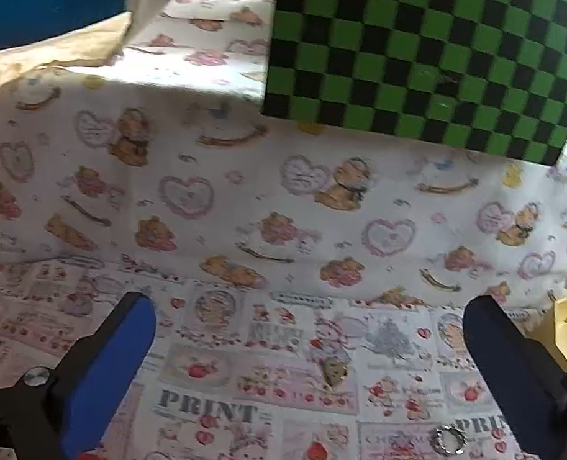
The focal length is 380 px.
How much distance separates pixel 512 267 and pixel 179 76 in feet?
0.892

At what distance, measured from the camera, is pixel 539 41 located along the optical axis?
0.137m

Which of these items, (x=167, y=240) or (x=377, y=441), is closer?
(x=377, y=441)

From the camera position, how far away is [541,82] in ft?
0.493

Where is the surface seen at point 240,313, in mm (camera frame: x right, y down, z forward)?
(-29, 57, 256)

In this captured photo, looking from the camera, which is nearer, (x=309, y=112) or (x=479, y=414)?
(x=309, y=112)

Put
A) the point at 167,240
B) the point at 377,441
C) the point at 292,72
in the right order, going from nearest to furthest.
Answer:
the point at 292,72
the point at 377,441
the point at 167,240

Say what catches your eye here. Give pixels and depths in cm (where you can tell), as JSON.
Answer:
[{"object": "gold charm", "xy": [335, 370], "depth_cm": 22.6}, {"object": "small silver ring", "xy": [449, 441]}]

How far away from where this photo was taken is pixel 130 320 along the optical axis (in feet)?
0.324

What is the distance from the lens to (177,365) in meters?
0.213

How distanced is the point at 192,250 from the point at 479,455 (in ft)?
0.758

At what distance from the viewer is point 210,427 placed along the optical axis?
183 millimetres

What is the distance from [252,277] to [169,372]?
9.3 cm

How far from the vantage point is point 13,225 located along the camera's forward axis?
0.254 m

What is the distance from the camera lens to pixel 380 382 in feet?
0.732

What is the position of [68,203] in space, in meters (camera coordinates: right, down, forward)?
(-0.155, -0.015, 0.243)

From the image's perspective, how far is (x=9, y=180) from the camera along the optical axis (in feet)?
0.754

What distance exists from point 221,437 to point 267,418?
0.093 ft
